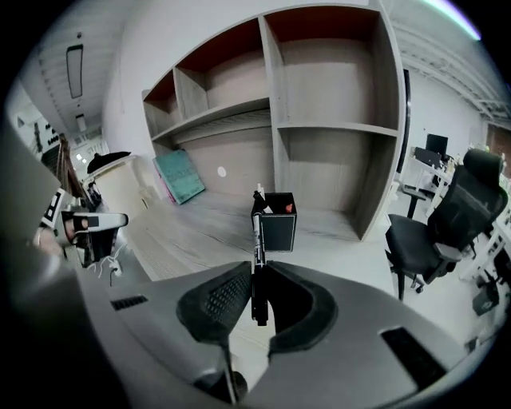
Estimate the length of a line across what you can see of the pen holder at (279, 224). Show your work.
Actual span ≈ 13.7 cm
Opposite edges: (279, 192), (279, 251)
Apparent span = 251 − 192 = 59 px
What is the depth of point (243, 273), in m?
0.09
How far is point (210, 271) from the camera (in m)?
0.08
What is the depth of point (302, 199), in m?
0.42
